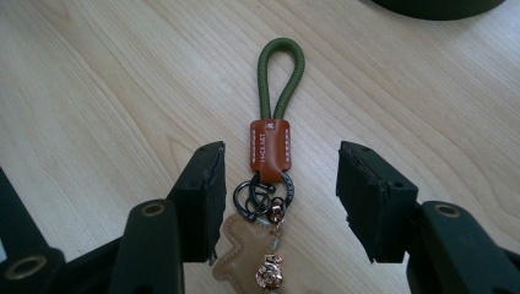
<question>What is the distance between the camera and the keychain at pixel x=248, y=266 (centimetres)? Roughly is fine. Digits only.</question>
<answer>15</answer>
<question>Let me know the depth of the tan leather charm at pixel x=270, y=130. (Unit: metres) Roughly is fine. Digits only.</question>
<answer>0.17</answer>
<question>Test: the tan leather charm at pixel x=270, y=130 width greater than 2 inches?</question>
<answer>No.</answer>
